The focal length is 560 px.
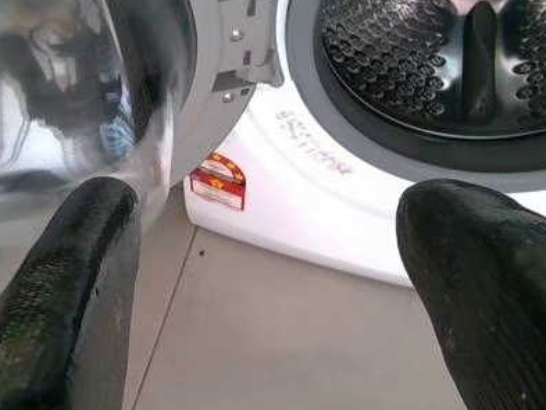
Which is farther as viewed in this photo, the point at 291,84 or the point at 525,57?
the point at 525,57

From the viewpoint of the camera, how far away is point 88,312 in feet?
0.202

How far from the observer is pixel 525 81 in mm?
697

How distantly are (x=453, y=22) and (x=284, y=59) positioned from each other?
0.419 m

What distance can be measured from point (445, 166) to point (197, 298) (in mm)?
385

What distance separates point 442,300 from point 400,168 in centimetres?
50.9

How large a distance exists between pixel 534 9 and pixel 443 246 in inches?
31.37

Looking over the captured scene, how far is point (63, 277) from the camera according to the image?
2.52 inches

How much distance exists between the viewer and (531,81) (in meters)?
0.689

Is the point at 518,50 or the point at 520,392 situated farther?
the point at 518,50

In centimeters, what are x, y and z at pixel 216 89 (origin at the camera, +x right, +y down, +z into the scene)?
(-4.9, -9.9, 48.5)

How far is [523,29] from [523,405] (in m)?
0.790

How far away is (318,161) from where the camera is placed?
1.946 ft

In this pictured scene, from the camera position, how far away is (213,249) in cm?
83.2

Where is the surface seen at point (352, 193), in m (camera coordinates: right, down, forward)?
(0.084, -0.012, 0.620)

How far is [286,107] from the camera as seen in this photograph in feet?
1.786

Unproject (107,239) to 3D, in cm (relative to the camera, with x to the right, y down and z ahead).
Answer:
(-2.2, 0.5, 7.3)

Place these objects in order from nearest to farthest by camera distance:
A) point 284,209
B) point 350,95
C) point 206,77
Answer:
point 206,77 → point 350,95 → point 284,209

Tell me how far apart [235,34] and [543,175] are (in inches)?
12.70

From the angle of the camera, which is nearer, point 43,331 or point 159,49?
point 43,331

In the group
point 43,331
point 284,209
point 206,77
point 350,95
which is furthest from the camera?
point 284,209

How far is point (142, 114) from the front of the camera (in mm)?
372

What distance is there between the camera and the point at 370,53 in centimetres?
70.4
